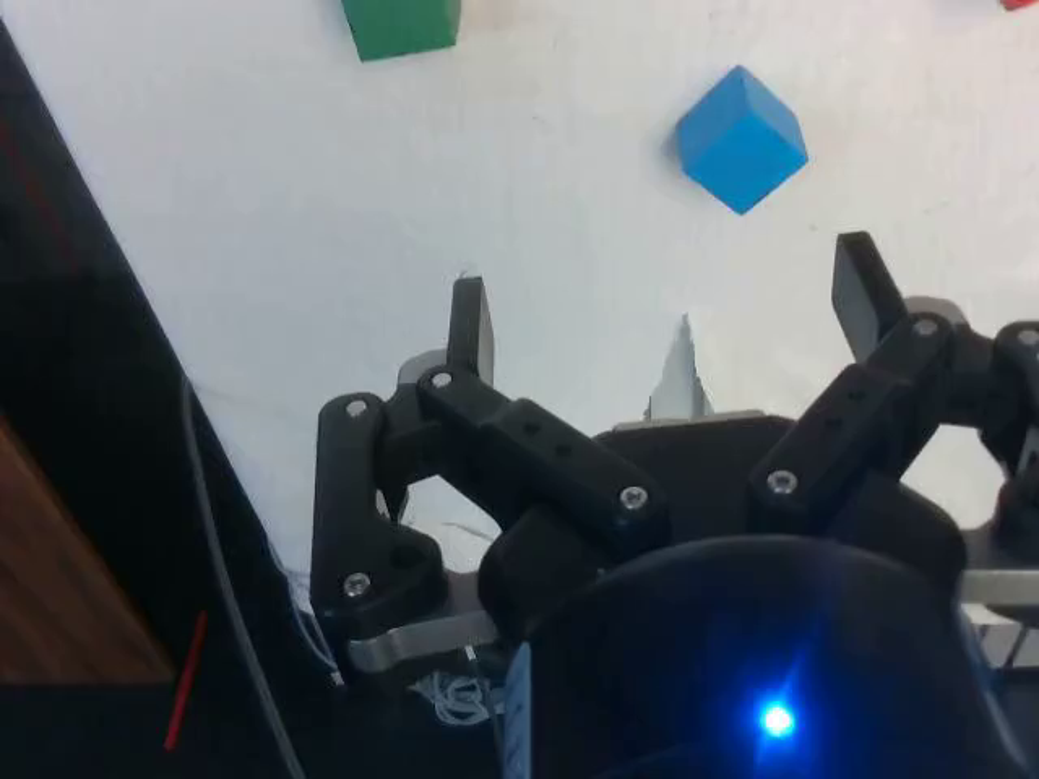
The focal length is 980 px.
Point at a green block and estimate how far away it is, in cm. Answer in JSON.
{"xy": [403, 26], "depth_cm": 48.7}
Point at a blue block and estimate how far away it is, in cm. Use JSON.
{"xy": [739, 140], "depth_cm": 52.4}
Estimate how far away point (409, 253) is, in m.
0.649
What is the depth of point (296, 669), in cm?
117.5
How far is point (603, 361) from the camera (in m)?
0.715
